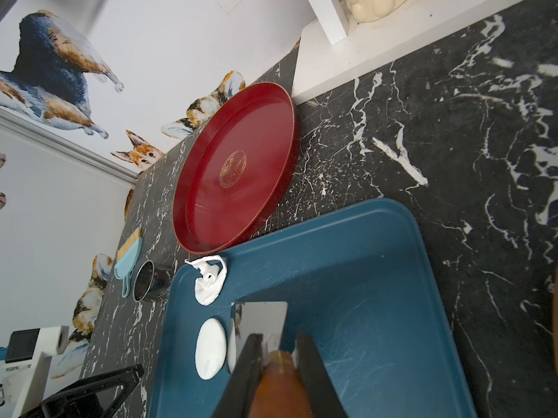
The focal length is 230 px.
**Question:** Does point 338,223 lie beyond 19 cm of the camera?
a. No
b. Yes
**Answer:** b

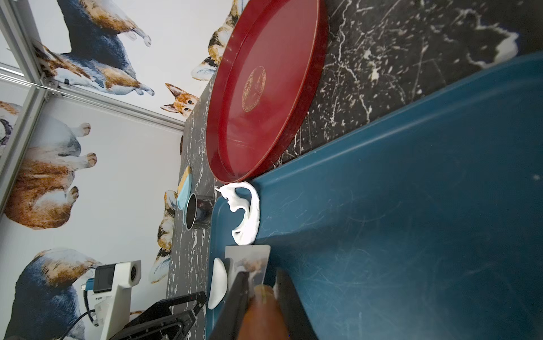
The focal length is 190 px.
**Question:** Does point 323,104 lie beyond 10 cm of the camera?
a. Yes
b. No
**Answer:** a

